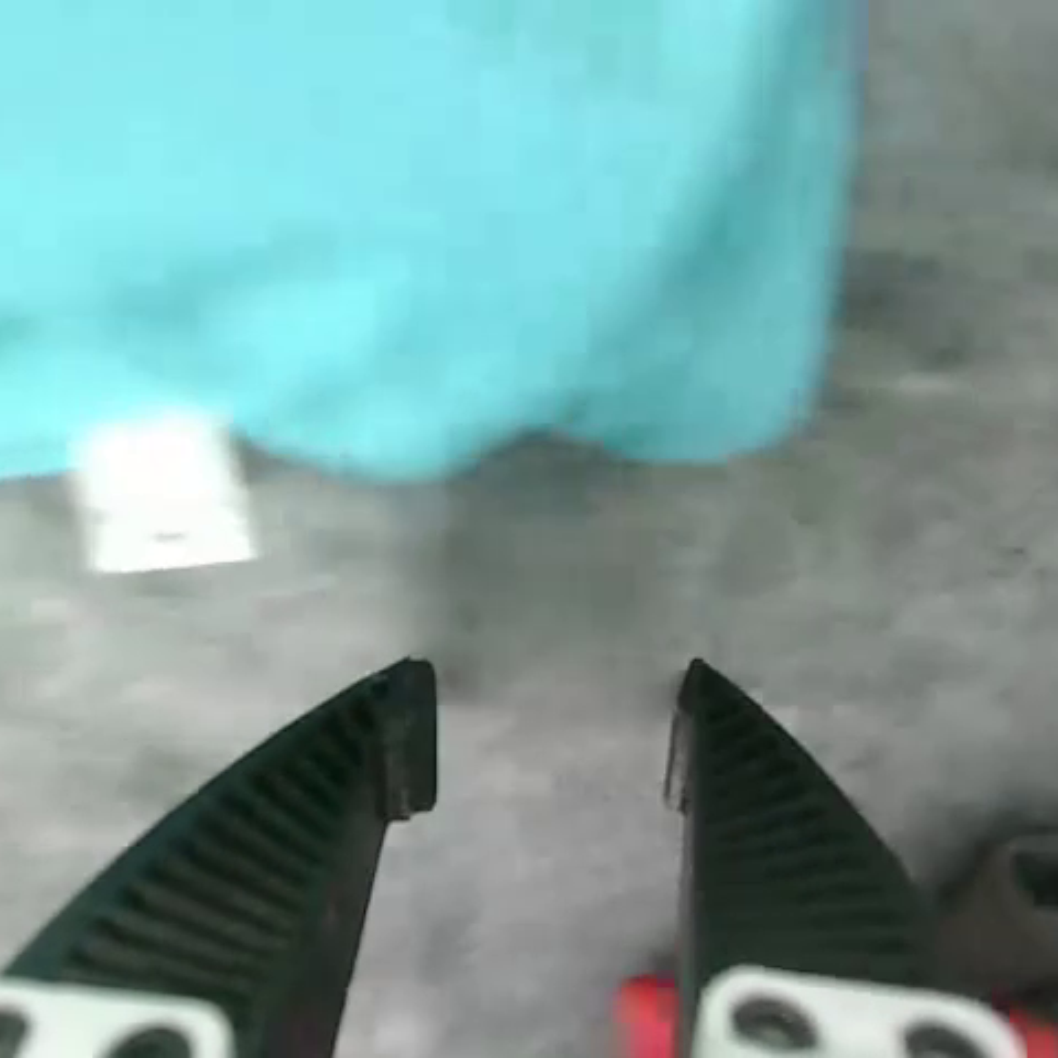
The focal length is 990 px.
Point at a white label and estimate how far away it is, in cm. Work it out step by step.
Location: (164, 497)
Endpoints: (73, 506), (243, 483)
Apparent span = √((243 − 73)² + (506 − 483)²) = 172 px
Actual span ≈ 2.1 cm
Depth = focal length × actual span ÷ apparent span = 990 × 2.1 ÷ 172 = 12.1 cm
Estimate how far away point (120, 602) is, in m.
0.12
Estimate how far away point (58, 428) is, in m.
0.11
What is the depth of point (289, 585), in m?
0.12
